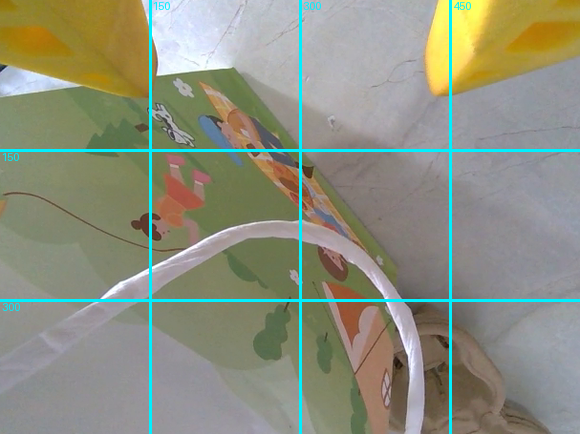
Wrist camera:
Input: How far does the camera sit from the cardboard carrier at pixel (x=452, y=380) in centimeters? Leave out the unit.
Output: 31.2
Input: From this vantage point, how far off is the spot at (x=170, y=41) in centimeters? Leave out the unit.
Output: 28.6
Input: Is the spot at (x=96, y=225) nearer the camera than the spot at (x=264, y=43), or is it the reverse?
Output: spot at (x=96, y=225)
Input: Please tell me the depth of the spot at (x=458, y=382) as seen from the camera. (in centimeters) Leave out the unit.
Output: 30.7
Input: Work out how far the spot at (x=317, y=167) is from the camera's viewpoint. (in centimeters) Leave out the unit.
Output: 29.6
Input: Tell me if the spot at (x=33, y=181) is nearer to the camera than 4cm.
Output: no
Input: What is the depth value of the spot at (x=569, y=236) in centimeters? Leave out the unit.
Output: 27.0
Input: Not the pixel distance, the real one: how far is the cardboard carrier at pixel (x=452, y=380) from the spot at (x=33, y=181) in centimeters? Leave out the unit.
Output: 32.8
